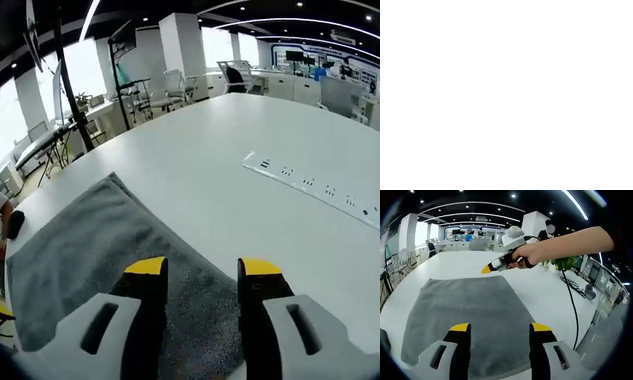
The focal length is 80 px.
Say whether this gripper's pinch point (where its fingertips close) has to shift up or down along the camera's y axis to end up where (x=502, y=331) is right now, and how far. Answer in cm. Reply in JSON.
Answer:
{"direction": "down", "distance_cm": 5.2}

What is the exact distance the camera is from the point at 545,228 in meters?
2.634

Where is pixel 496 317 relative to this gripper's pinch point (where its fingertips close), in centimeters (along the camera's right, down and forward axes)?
(-1.4, 2.9, 7.9)

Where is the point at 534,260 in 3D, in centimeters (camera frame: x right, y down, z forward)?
(8.2, -6.8, 20.5)

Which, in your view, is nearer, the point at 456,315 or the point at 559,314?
the point at 456,315

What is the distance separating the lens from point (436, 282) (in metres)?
0.273

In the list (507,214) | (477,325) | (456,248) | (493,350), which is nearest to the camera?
(493,350)

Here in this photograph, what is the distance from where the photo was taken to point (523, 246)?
212 millimetres

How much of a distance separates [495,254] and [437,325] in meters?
0.900

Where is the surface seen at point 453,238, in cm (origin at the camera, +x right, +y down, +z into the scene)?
(-341.4, -330.7, 429.9)

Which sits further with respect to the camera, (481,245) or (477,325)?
(481,245)

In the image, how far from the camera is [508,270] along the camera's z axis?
0.510 meters

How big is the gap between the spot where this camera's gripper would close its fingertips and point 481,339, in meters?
0.076

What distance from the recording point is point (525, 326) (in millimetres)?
191

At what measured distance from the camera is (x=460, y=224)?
442.9 cm

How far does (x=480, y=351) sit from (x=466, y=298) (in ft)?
0.546

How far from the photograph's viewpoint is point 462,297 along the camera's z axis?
0.800 ft

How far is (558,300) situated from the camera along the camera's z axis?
12.61 inches

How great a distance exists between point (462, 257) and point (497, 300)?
23.34 inches

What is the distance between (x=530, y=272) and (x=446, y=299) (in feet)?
1.749

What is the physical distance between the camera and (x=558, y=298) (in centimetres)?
33.5

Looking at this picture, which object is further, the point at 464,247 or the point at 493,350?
the point at 464,247

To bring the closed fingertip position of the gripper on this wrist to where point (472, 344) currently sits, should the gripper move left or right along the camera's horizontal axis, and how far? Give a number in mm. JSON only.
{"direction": "left", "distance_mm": 59}

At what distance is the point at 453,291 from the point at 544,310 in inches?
12.86

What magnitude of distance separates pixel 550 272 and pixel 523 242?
606 mm

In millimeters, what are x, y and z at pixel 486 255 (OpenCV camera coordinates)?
(-165, -308, 790)

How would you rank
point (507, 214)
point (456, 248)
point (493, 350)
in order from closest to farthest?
point (493, 350), point (456, 248), point (507, 214)
